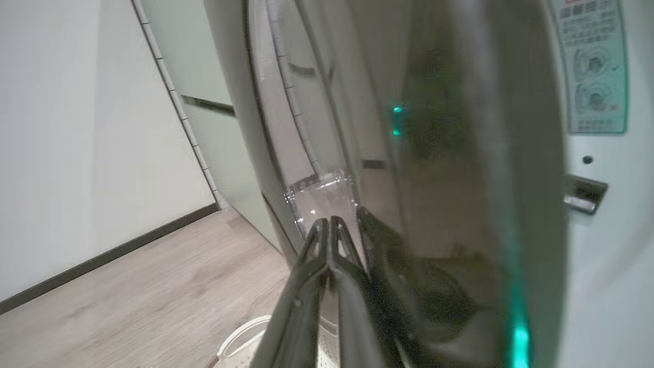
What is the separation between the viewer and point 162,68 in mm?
833

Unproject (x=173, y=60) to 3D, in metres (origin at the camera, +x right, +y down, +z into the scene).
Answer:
(-0.433, -0.350, 0.693)

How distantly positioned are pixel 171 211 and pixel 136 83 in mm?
526

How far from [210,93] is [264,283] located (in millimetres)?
537

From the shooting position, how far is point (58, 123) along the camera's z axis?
75.0 cm

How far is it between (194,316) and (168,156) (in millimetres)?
617

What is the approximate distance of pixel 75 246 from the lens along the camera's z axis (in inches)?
36.18

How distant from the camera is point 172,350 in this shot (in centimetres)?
59.2

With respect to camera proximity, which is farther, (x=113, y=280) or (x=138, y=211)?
(x=138, y=211)

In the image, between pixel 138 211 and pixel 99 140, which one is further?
pixel 138 211

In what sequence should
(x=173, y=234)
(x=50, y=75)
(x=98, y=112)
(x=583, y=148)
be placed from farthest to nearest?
(x=173, y=234), (x=98, y=112), (x=50, y=75), (x=583, y=148)

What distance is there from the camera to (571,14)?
118mm

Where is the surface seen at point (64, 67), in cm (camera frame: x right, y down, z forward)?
(-78.6, -34.8, 70.3)

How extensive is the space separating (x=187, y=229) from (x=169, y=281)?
0.281 metres

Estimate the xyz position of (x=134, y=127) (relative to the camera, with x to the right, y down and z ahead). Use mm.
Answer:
(-686, -200, 872)

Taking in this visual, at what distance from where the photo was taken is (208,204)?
45.44 inches

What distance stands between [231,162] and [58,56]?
0.613m

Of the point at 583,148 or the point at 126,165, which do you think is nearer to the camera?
the point at 583,148

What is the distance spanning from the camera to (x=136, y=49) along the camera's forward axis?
0.780 metres

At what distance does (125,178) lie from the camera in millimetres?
927

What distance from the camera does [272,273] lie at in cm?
77.0

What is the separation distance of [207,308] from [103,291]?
16.01 inches

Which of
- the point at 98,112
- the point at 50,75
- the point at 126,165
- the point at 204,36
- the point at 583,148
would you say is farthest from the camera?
the point at 126,165
